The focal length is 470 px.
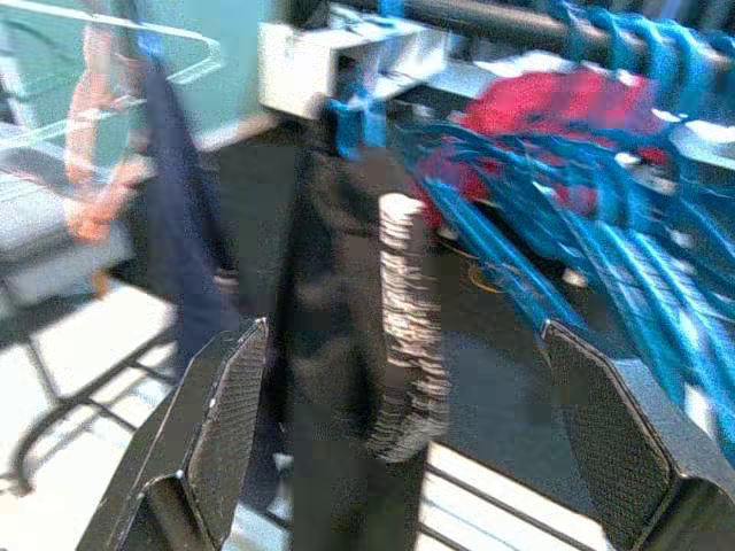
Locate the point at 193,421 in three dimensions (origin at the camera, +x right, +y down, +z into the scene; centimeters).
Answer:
(-2.8, 2.4, 7.6)

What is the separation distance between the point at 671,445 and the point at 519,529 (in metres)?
0.870

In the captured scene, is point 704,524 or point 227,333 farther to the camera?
point 227,333

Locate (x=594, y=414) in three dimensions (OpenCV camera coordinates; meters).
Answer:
(0.041, 0.026, 0.086)

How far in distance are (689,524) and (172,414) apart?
82 millimetres

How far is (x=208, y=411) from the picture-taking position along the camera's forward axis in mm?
77

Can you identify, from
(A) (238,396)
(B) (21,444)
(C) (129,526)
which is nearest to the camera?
(C) (129,526)

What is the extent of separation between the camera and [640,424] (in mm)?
75

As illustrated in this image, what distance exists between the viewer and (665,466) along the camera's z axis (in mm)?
68

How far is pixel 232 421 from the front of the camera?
0.084 meters

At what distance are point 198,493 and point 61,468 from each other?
945 millimetres

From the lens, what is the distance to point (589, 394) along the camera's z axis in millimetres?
88

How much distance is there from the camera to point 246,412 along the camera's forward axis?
9.1 cm

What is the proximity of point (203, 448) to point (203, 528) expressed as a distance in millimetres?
12

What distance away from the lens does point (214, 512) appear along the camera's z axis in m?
0.074

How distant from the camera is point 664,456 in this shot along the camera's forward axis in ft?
0.226

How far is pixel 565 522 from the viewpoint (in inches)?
32.24

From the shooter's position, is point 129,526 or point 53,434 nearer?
point 129,526

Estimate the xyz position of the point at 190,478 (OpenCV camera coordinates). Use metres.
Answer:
(-0.026, 0.030, 0.068)

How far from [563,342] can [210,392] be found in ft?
0.232

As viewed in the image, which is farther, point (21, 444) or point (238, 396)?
point (21, 444)

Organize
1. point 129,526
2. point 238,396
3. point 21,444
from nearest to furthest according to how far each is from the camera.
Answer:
point 129,526 < point 238,396 < point 21,444
